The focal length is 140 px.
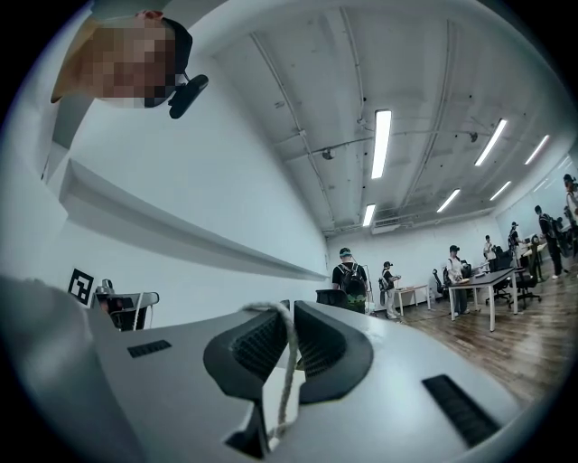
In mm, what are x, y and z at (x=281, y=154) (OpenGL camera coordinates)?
(-183, 1142, -1878)

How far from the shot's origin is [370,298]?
367.8cm

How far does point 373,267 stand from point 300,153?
157.62 inches

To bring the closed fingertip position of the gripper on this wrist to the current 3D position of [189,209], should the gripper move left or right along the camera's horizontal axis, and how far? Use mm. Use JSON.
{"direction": "left", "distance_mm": 487}

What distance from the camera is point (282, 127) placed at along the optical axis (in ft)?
4.888

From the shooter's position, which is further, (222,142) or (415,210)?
(415,210)

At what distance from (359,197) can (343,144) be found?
1.757 metres

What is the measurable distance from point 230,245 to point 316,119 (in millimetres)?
1864

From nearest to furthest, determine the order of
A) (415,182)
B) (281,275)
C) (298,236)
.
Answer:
(281,275), (298,236), (415,182)

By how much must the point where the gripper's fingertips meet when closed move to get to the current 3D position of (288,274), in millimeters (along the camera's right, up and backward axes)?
(-61, -559, -1709)

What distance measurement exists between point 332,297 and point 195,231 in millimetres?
1191

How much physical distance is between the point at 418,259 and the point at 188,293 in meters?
5.386

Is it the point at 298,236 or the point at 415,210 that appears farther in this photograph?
the point at 415,210

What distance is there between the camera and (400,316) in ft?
8.579

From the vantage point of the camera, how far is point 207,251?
0.769m

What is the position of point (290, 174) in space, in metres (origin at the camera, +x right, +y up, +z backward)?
(-0.054, 0.956, -2.250)

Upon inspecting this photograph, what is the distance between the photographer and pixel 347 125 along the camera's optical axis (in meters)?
1.569

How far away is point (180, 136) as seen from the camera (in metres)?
0.500

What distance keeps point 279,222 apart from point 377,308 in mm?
4315

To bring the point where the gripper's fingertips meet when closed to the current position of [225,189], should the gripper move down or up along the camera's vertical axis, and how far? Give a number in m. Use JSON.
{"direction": "up", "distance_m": 0.317}

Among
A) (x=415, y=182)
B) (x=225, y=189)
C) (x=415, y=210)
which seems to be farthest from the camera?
(x=415, y=210)

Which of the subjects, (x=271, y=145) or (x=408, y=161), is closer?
(x=271, y=145)

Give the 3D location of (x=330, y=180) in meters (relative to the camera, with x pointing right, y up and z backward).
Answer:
(0.751, 1.021, -2.639)

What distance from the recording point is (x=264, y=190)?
1.300 metres

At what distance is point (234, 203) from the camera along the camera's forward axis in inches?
34.31

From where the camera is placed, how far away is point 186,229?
620 millimetres

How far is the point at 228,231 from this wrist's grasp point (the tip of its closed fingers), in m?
0.771
